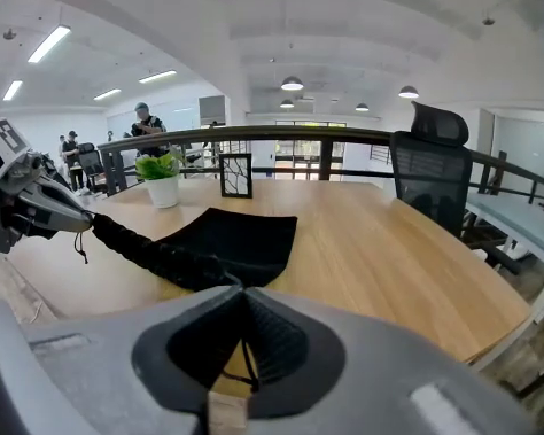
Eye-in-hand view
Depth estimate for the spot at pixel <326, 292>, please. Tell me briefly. Estimated at 23.9 cm.
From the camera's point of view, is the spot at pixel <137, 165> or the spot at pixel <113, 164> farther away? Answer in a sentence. I'd go with the spot at pixel <113, 164>.
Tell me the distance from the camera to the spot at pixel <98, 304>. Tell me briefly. Close to 15.7 cm.
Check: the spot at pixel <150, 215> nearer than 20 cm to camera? No
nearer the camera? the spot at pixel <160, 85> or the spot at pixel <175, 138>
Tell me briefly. The spot at pixel <175, 138>, by the look of it.
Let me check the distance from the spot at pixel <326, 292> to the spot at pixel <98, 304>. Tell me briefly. Straight line: 32.4 cm.
